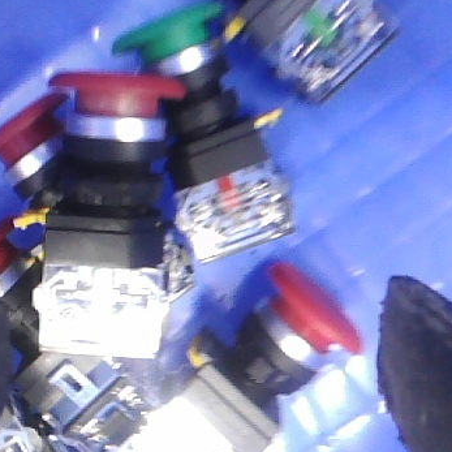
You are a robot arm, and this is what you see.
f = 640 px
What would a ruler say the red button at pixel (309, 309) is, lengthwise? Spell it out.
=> four centimetres
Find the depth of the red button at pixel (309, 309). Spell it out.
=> nineteen centimetres
